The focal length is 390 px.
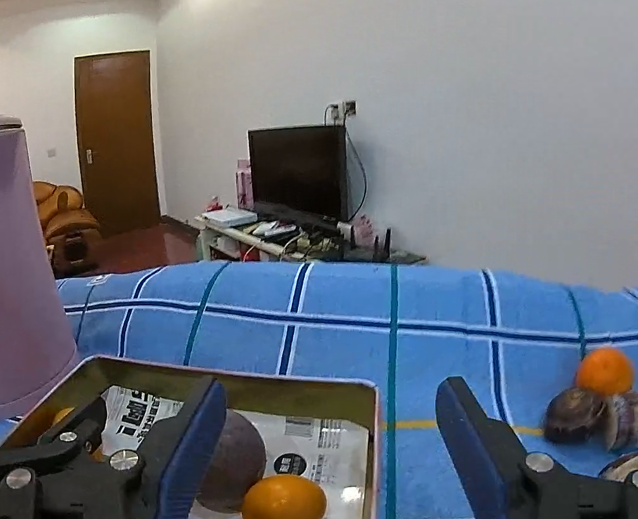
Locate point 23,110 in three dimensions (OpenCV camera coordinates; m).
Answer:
(-3.050, -1.580, 2.938)

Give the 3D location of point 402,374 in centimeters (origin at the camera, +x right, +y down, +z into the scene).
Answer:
(6.0, 8.2, 26.5)

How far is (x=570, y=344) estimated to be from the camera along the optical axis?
254mm

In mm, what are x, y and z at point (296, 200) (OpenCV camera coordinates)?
(-116, -302, 1970)

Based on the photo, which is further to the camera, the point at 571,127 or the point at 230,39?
the point at 230,39

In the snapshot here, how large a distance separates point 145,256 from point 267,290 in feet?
10.738

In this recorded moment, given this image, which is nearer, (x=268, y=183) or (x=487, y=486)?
(x=487, y=486)

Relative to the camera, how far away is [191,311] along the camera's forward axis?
12.39 inches

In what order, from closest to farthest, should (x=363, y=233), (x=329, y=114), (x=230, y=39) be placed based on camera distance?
(x=363, y=233), (x=329, y=114), (x=230, y=39)

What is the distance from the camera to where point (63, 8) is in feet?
9.456

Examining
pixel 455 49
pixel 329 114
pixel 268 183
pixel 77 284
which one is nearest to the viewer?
pixel 77 284

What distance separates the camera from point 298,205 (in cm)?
196.9

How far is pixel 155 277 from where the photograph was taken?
1.156ft

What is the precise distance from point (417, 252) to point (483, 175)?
1.494ft

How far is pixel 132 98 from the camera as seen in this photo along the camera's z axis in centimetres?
371.2

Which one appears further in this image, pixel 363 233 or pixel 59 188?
pixel 59 188

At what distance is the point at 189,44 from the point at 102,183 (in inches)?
69.56

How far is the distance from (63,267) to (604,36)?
349.3 cm

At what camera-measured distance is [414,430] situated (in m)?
0.226

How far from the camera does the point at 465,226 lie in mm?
1402

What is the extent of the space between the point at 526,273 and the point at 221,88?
2.421m

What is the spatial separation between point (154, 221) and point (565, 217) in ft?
13.537

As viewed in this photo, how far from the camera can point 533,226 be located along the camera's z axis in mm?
1179
